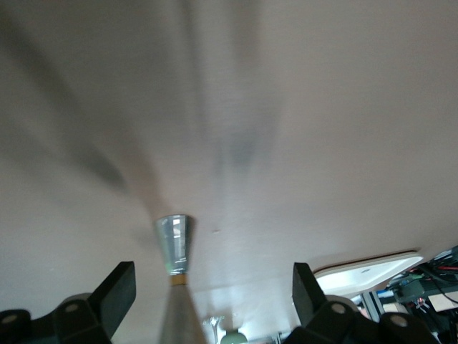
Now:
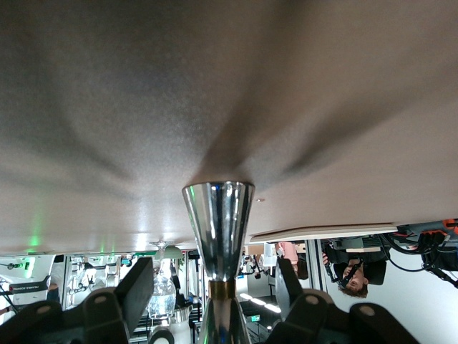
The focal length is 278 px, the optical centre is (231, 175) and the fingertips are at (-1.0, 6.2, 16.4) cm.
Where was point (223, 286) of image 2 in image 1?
[176, 279]
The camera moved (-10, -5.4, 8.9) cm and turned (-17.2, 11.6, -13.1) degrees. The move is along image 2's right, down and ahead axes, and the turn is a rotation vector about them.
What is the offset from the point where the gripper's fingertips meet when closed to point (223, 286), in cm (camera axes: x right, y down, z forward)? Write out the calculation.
In image 1: (176, 279)
Lens distortion: small
Corrected for the turn = (176, 279) rotated by (17.2, -11.6, 13.1) degrees = (106, 174)
Shift in x = 106 - 223 = -117 px
Pixels from centre = 106 - 231 = -125 px
Depth = (focal length * move right - pixels from centre * move ahead) / shift = (278 * (-10) - (-125) * 8.9) / (-117) = (-2780 - (-1112.5)) / (-117) = -1667.5 / (-117) = 14.3 cm
Right of the camera = (x - centre x) * depth / focal length = (223 - 231) * 14.3 / 278 = -0.4 cm
Down from the camera = (y - centre y) * depth / focal length = (286 - 175) * 14.3 / 278 = 5.7 cm
From the fingertips = (right, down, depth) - fingertips = (-0.4, 5.7, 14.3) - (-1.0, 6.2, 16.4) = (0.6, -0.5, -2.1) cm
Between the fingers? yes
